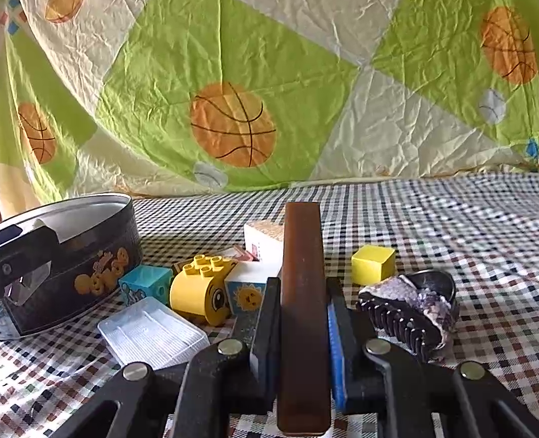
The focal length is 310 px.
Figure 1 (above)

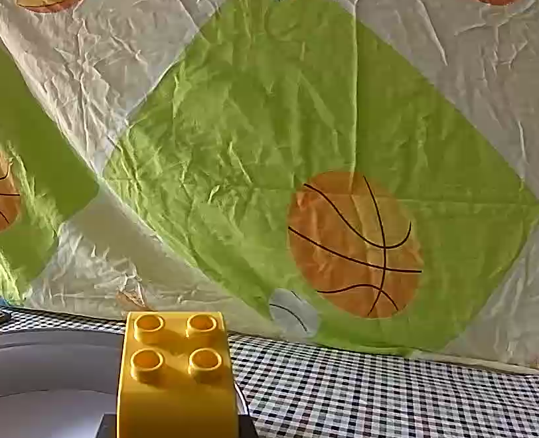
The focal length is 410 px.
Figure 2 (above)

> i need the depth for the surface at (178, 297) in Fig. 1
around 8.4 inches
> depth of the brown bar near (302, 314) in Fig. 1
around 3.9 inches
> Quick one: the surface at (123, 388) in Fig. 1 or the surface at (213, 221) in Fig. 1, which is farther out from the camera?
the surface at (213, 221) in Fig. 1
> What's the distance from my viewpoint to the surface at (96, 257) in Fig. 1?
around 10.2 inches
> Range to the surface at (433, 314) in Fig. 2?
around 17.3 inches
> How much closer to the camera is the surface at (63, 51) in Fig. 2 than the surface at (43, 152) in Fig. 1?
5.1 inches
